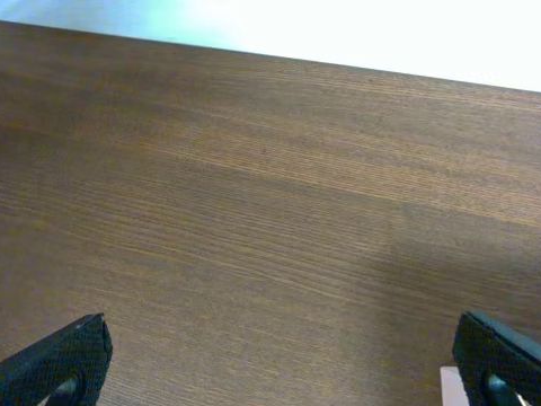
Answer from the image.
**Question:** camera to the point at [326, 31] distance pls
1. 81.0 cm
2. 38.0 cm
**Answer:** 2

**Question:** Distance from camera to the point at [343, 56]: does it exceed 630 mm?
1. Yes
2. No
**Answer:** 2

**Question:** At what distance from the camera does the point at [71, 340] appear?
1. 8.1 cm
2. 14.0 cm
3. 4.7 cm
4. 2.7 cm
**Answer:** 1

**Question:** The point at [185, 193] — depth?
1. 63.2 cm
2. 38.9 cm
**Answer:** 2

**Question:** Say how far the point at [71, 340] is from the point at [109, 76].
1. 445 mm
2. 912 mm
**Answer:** 1

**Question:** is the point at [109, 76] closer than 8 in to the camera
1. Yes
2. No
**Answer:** 2

